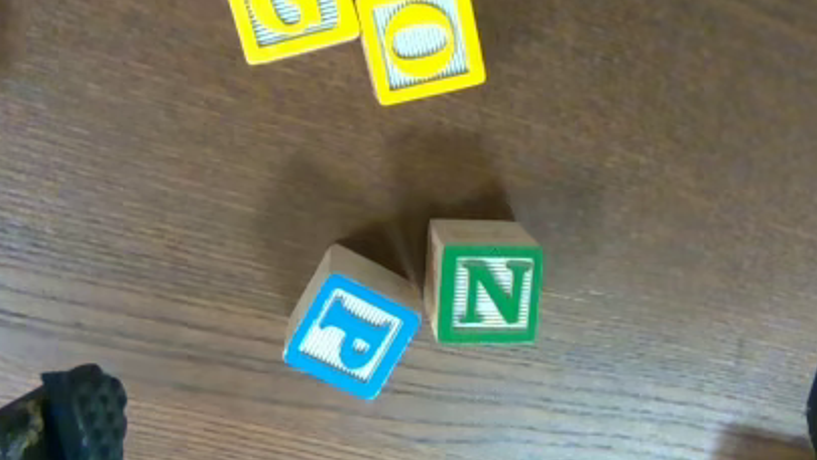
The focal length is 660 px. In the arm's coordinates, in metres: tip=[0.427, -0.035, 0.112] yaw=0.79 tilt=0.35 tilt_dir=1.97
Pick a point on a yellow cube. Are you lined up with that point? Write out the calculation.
Yellow cube: at (420, 41)
Where the gripper would land: (391, 222)
Error right in the picture ≈ 0.006 m
Error up in the picture ≈ 0.057 m
Picture right, in the arm's axes = (cos(yaw), sin(yaw)) = (cos(0.79), sin(0.79)) = (0.704, 0.710)
Picture up, in the arm's axes = (-sin(yaw), cos(yaw)) = (-0.710, 0.704)
Move = error right * picture right + error up * picture up = 0.006 * (0.704, 0.710) + 0.057 * (-0.710, 0.704) = (-0.036, 0.044) m
New position = tip + move = (0.427, -0.035) + (-0.036, 0.044) = (0.391, 0.009) m
Length of the move = sqrt((-0.036)^2 + 0.044^2) = 0.057 m
Lined up (within 0.02 m)? 0.057 >= 0.02, so no
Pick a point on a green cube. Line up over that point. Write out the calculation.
Green cube: at (483, 285)
Where the gripper would land: (391, 222)
Error right in the picture ≈ 0.024 m
Error up in the picture ≈ -0.013 m
Picture right, in the arm's axes = (cos(yaw), sin(yaw)) = (cos(0.79), sin(0.79)) = (0.704, 0.710)
Picture up, in the arm's axes = (-sin(yaw), cos(yaw)) = (-0.710, 0.704)
Move = error right * picture right + error up * picture up = 0.024 * (0.704, 0.710) + (-0.013) * (-0.710, 0.704) = (0.026, 0.008) m
New position = tip + move = (0.427, -0.035) + (0.026, 0.008) = (0.453, -0.027) m
Length of the move = sqrt(0.026^2 + 0.008^2) = 0.027 m
Lined up before moving (within 0.02 m)? 0.027 >= 0.02, so no
